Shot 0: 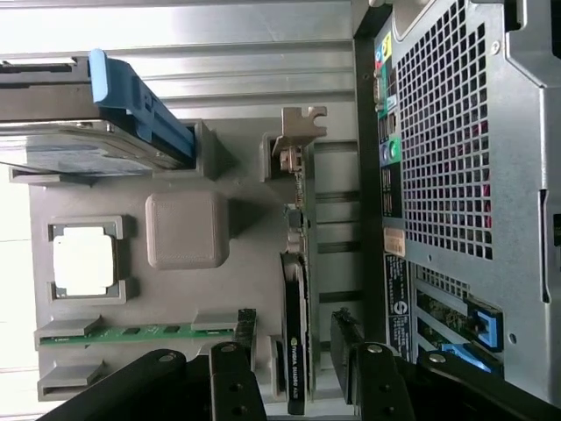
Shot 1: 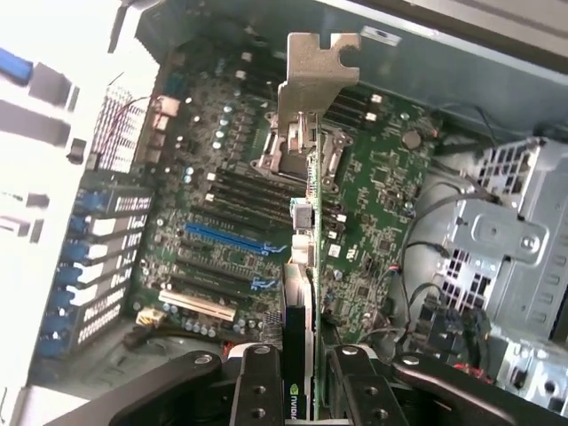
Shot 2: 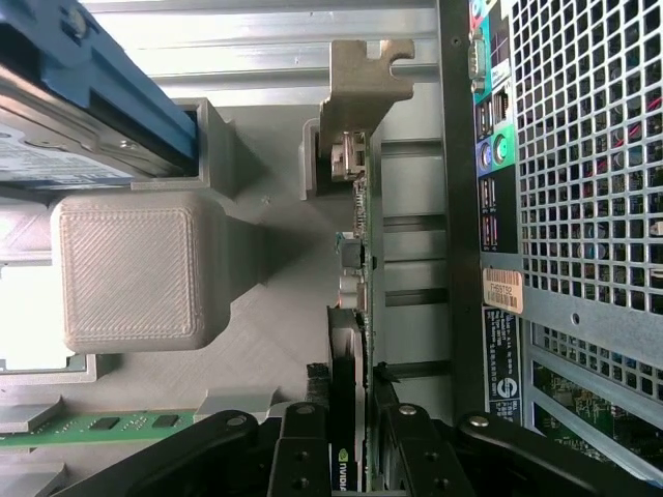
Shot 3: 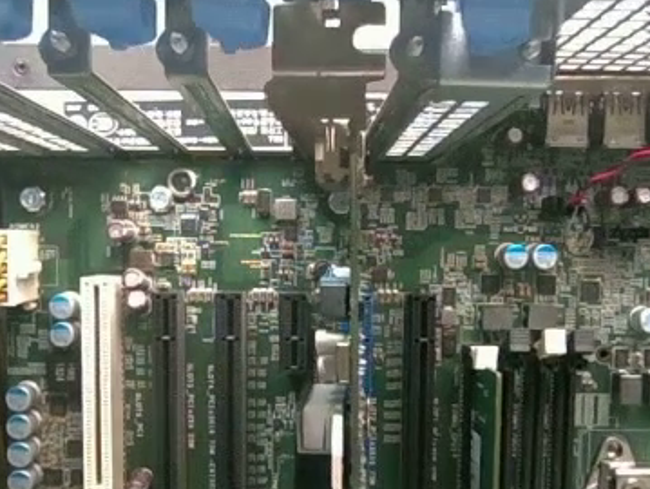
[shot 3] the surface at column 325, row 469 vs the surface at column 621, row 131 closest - the surface at column 325, row 469
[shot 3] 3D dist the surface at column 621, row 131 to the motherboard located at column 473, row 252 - 2.3 inches
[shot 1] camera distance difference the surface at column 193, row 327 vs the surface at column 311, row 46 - 11.2 inches
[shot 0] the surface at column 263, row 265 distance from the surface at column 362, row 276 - 3.0 inches
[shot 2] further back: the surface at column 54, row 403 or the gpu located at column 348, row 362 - the surface at column 54, row 403
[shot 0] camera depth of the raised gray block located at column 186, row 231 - 5.0 inches
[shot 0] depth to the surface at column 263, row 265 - 10.6 inches
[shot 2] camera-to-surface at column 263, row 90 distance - 8.5 inches
